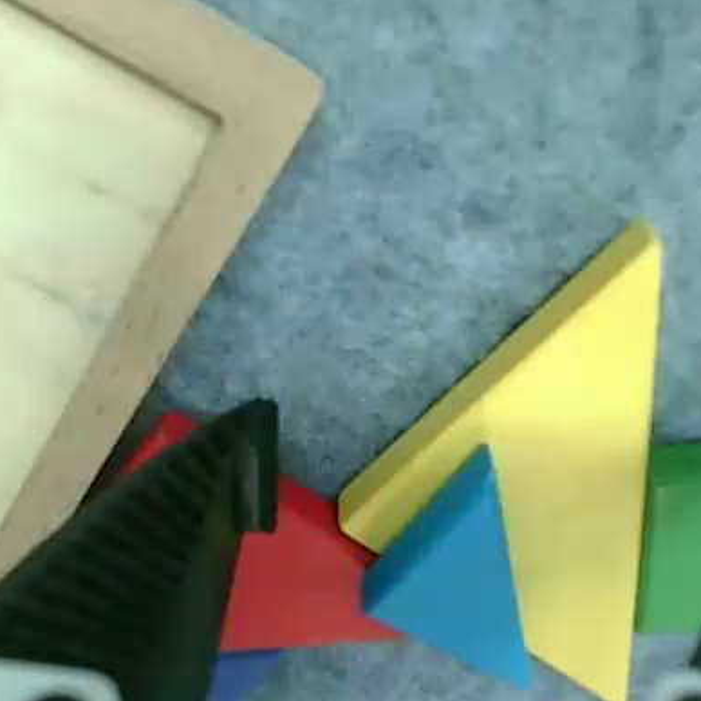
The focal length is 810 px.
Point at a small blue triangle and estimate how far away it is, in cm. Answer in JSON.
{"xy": [441, 586], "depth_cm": 12.6}
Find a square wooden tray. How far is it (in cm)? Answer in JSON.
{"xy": [8, 152], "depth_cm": 11.5}
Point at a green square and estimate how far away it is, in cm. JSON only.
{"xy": [694, 477], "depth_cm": 12.7}
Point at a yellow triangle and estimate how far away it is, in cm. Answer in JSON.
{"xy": [557, 401], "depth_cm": 12.1}
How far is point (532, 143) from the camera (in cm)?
11.4
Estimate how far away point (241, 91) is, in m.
0.104
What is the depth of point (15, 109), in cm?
11.3
